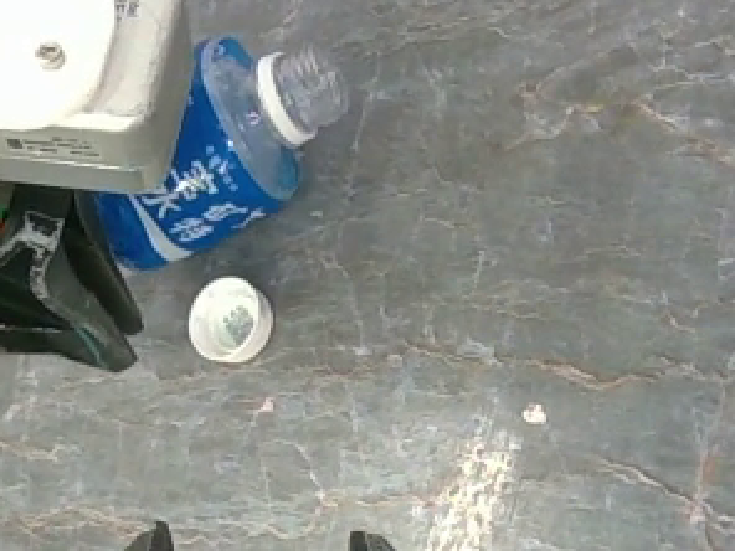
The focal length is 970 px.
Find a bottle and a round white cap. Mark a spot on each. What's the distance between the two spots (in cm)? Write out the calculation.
Bottle: pixel (254, 112), depth ≈ 32.9 cm
Round white cap: pixel (232, 316), depth ≈ 37.1 cm
Offset in the image plane ≈ 6.5 cm
Depth offset = 37.1 − 32.9 = 4.2 cm
Distance = √(offset in the image plane² + depth offset²) = √(6.5² + 4.2²) = 7.7 cm
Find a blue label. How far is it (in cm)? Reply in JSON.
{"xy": [209, 199], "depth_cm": 33.2}
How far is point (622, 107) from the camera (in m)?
0.311
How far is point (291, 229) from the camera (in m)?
0.365
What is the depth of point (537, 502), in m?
0.304
